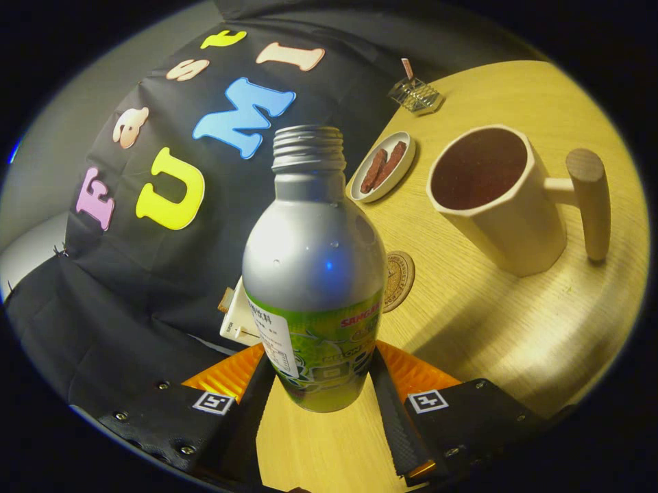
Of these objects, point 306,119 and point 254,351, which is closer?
point 254,351

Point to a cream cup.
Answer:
[495,198]

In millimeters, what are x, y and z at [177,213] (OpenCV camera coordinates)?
(-568, -147, 697)

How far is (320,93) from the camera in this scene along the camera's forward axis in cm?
65.8

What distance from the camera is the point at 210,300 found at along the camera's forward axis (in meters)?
0.794

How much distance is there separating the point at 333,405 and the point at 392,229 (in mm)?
305

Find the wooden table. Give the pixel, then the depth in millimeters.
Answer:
[495,329], 133 millimeters

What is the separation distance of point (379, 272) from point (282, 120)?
0.822 meters

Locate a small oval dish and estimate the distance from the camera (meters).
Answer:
[384,168], 0.464 meters

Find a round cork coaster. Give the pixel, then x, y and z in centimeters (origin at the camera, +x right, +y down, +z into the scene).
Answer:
(399, 279), at (9.1, 4.7, 27.6)

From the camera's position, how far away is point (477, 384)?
6.3 cm

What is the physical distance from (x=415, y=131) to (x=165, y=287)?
3.523 feet

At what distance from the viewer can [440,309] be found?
0.654 ft

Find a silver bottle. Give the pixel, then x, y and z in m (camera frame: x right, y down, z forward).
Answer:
[313, 267], at (-0.005, 0.008, 0.075)

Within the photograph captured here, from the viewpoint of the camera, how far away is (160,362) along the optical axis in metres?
0.568

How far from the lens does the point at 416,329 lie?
0.211 meters

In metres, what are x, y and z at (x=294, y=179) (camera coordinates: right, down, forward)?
(-0.013, -0.029, 0.080)

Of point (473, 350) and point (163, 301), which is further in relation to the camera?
point (163, 301)

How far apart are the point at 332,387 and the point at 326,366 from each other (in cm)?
2.9

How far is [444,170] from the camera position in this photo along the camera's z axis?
0.144 m

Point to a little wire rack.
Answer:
(415, 94)

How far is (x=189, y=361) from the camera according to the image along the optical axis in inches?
26.06
